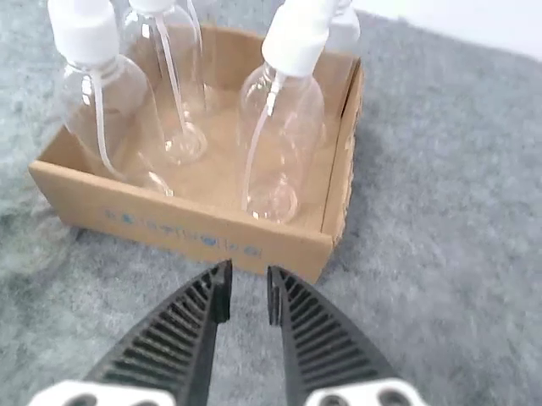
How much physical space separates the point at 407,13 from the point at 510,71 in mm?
133

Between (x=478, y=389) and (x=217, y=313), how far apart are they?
0.633ft

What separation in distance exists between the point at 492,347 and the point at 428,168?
0.15 m

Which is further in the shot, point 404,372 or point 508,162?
point 508,162

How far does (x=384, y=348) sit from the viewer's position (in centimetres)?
23.4

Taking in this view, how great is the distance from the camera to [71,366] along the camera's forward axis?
21.1 cm

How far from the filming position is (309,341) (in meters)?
0.10

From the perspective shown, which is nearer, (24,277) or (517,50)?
(24,277)

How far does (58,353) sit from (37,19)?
0.36 meters

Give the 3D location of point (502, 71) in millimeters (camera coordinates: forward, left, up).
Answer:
(427, -249, 148)

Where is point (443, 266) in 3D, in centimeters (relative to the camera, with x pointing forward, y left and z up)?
(27.7, -11.8, -4.5)

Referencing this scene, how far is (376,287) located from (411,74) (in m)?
0.26

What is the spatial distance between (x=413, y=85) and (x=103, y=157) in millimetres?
314

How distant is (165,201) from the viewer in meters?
0.21

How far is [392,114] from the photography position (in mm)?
370

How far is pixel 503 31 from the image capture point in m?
0.42

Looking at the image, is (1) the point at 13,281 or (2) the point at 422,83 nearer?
(1) the point at 13,281

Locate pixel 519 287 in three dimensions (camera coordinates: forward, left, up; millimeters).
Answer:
(272, -170, -59)

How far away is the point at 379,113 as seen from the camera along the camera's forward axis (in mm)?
369

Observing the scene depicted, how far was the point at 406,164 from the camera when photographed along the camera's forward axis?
333mm

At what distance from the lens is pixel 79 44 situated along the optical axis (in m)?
0.18
